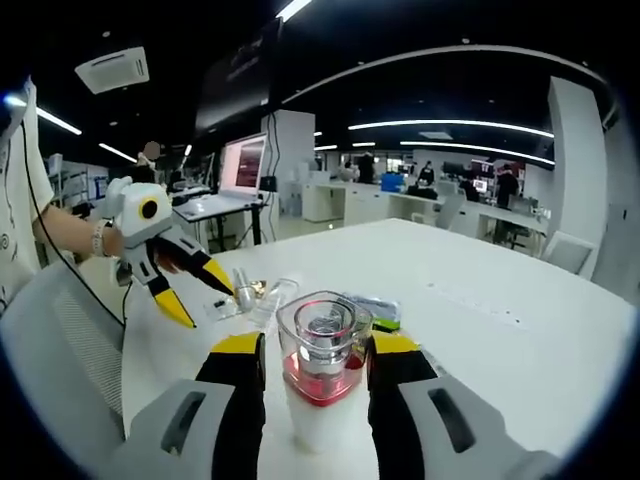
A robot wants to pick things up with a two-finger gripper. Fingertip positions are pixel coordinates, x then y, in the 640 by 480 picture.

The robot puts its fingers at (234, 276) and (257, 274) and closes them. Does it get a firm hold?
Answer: No

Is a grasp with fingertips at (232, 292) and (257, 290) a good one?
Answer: Yes

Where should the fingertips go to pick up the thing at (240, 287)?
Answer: [[233, 292], [255, 289]]

